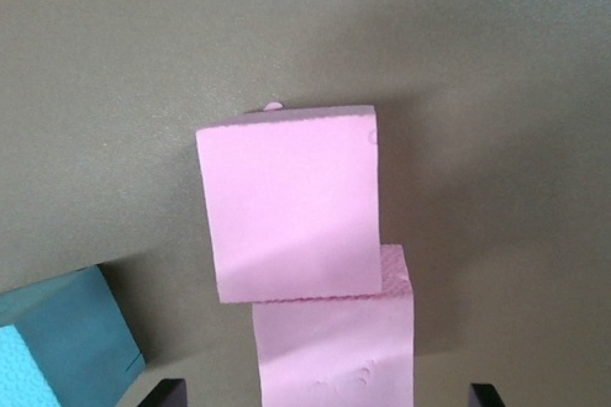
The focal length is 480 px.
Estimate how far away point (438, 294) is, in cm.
23.8
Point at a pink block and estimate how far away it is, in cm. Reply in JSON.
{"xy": [289, 175], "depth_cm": 16.1}
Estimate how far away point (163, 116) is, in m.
0.214
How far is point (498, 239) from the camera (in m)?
0.229
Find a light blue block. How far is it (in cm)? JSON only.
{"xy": [56, 348], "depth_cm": 19.2}
